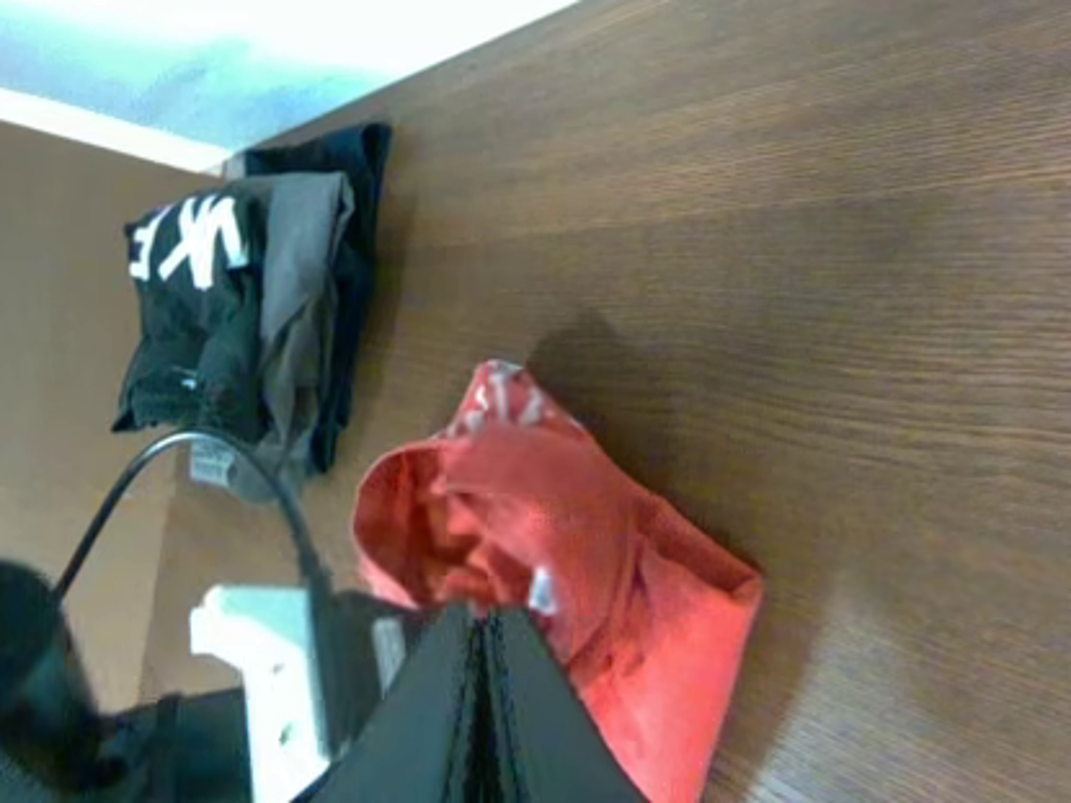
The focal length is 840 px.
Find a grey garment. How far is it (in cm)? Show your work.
Pixel: (308, 200)
Edges: (288, 173), (313, 427)
Size in the image = √((313 − 288)² + (427 − 173)²) = 255 px
Real size ≈ 20.4 cm
Distance from the camera = focal length × real size ÷ size in the image = 840 × 20.4 ÷ 255 = 67.2 cm
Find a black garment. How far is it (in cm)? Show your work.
Pixel: (197, 238)
Edges: (188, 423), (203, 191)
Size in the image = √((203 − 188)² + (423 − 191)²) = 232 px
Real size ≈ 19.5 cm
Distance from the camera = focal length × real size ÷ size in the image = 840 × 19.5 ÷ 232 = 70.6 cm
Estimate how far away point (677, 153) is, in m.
0.430
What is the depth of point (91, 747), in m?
0.258
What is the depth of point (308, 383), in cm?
65.6
